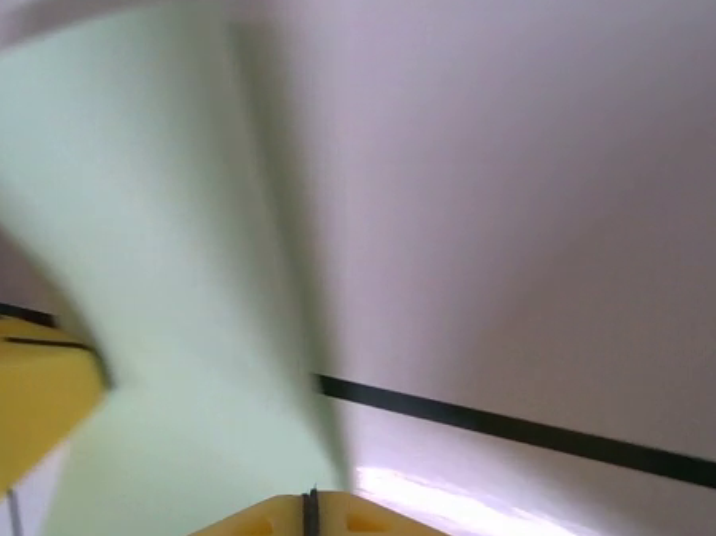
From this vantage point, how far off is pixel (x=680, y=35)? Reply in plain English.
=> The camera is 0.084 m from pixel (x=680, y=35).
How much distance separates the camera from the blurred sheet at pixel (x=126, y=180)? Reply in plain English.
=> I'd say 0.140 m.
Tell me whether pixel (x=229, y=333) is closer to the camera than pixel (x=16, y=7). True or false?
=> True
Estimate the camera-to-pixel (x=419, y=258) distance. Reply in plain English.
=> It's about 0.107 m away.
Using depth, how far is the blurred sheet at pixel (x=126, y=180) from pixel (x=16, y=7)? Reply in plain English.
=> It comes to 0.061 m.
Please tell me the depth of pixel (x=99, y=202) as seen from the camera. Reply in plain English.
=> The depth is 0.146 m.
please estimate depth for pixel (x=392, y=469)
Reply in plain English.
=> Somewhere near 0.116 m.
